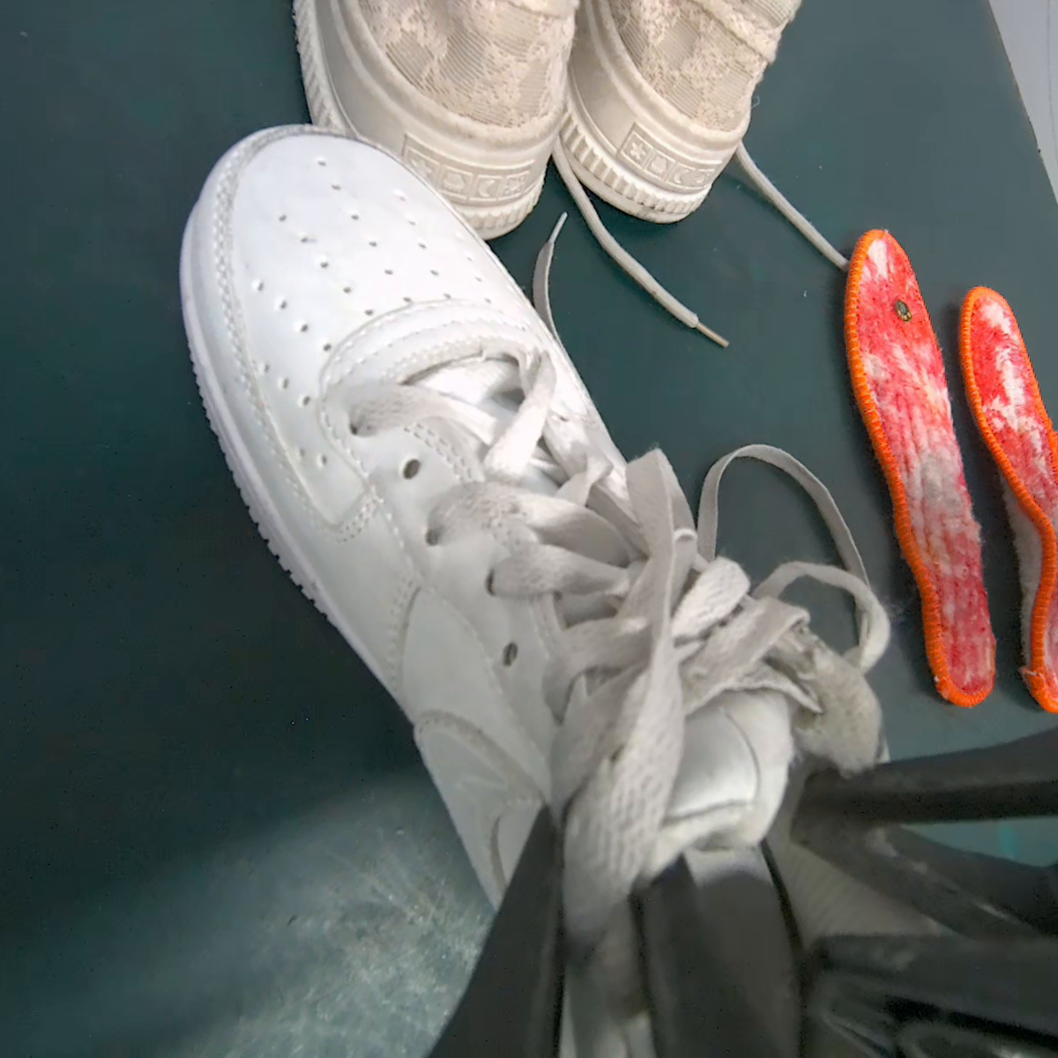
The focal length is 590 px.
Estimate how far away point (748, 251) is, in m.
0.280
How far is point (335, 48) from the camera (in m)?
0.170
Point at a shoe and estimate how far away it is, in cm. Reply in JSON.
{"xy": [436, 78], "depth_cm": 16.6}
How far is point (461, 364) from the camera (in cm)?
13.8
